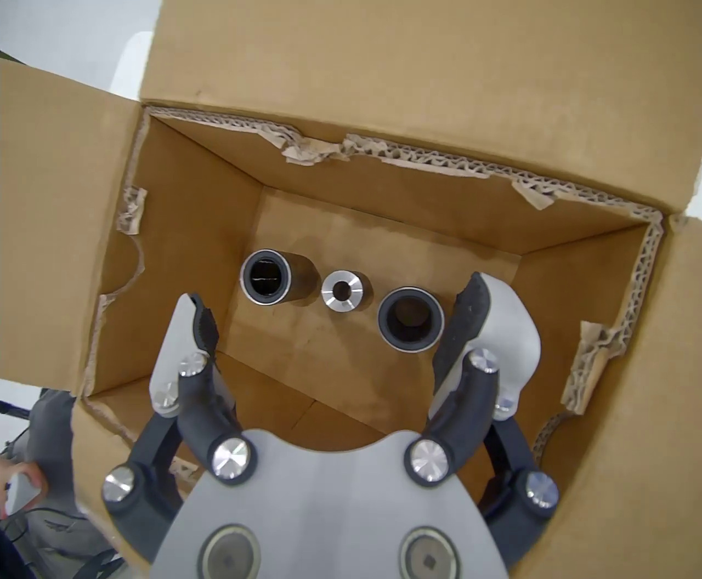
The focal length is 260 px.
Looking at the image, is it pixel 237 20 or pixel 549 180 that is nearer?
pixel 549 180

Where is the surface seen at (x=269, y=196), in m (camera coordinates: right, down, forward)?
(-0.086, -0.100, 0.311)

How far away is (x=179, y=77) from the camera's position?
0.505ft

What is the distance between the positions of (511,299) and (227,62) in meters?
0.19

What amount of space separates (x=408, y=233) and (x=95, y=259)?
0.854 ft

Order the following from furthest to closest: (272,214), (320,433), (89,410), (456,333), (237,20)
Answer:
(272,214)
(320,433)
(89,410)
(237,20)
(456,333)

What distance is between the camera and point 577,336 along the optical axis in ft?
0.40

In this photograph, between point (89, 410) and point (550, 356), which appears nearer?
point (550, 356)

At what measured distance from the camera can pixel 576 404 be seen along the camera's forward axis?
106 mm

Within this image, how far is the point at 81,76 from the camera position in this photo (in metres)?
0.42

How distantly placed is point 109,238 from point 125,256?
0.02m

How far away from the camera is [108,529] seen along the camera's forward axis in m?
0.18

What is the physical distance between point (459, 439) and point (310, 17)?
0.612 feet

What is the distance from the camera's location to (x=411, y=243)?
0.872 ft

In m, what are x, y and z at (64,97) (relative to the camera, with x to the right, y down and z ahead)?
(-0.182, -0.121, 0.153)

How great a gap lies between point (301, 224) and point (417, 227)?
128 mm

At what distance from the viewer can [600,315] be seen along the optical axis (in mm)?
111

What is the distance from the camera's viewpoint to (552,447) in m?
0.12

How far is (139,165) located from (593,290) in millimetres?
288

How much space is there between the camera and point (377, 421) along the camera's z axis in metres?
0.28

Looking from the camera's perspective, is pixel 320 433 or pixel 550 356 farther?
pixel 320 433

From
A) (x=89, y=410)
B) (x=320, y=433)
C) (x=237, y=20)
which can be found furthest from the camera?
(x=320, y=433)

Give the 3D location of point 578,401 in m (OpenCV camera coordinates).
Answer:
(0.105, 0.053, 0.106)
